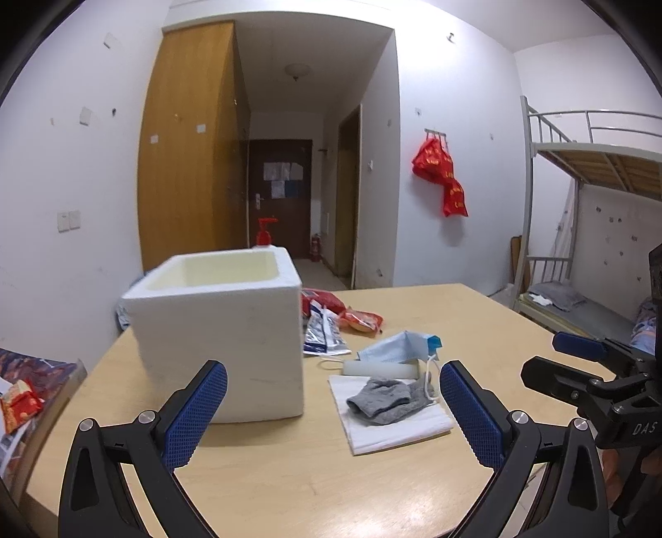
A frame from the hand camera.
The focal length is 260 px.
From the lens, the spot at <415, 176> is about 5 ft away.
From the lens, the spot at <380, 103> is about 6 ft away.
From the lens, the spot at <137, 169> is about 4 ft away.
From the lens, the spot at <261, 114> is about 11 ft away.
